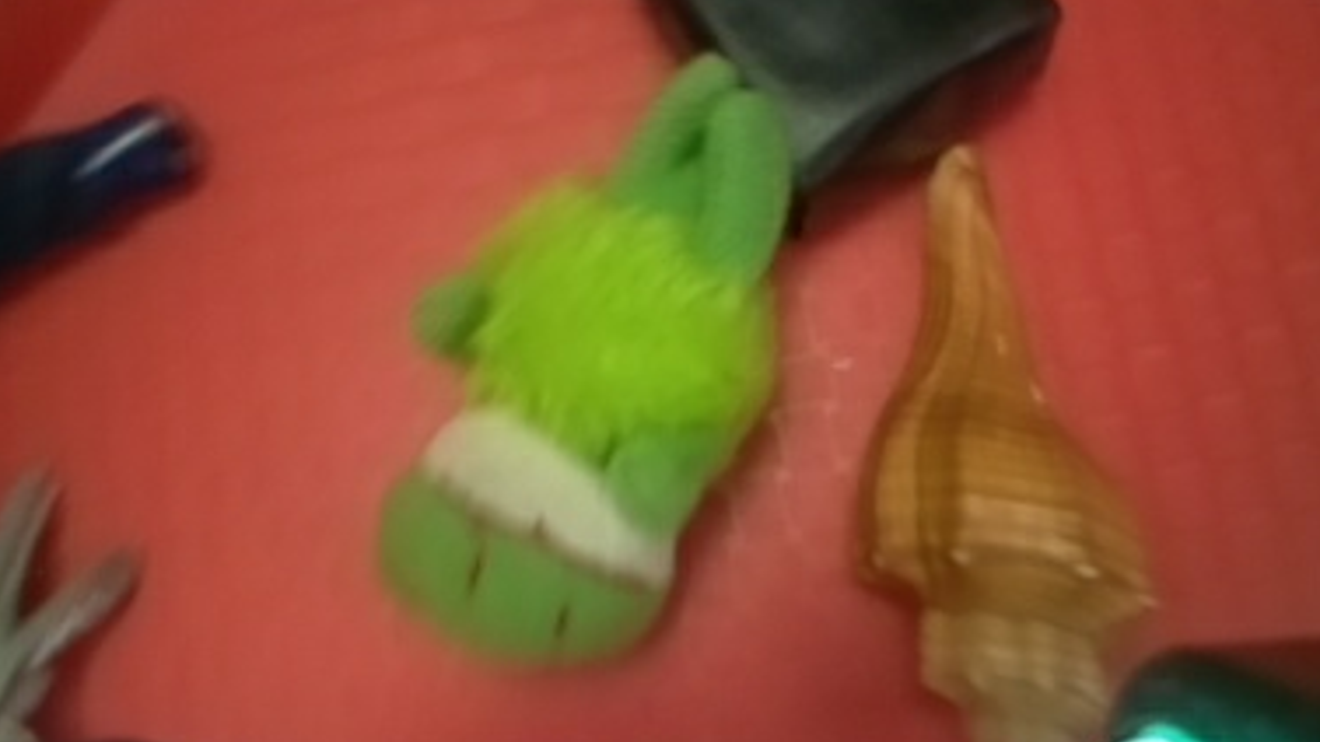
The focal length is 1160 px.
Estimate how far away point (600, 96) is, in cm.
17.0
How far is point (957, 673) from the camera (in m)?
0.14
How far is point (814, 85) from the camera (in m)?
0.14
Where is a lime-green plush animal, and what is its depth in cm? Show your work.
Position in the image: (610, 327)
Edge pixels: (449, 631), (737, 74)
Apparent span = √((737 - 449)² + (631 - 74)²) = 627 px
Real span ≈ 7.6 cm
Distance = focal length · real span / apparent span = 1160 · 7.6 / 627 = 14.1 cm
